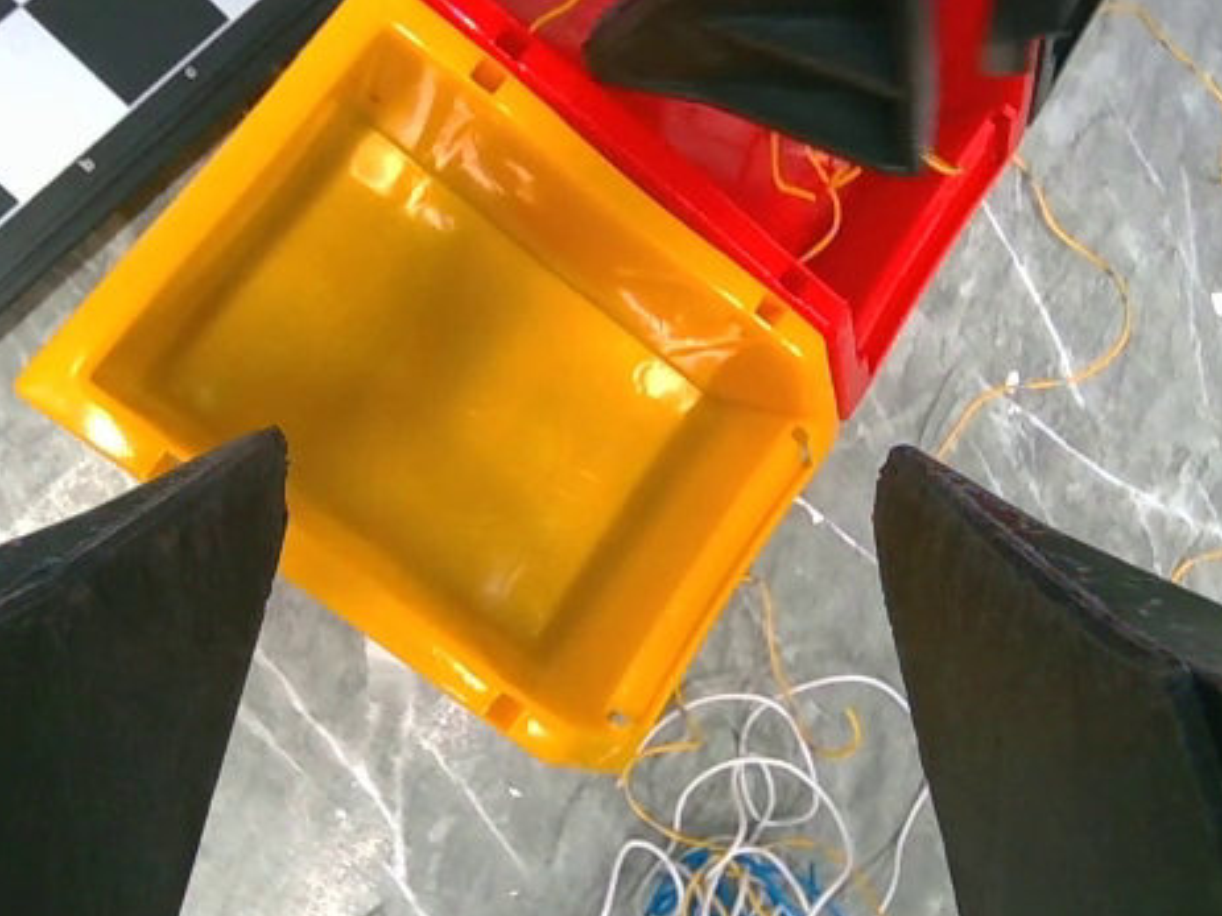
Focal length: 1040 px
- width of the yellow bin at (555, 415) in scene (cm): 12
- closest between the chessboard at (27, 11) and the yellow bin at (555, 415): chessboard
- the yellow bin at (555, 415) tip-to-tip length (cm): 17
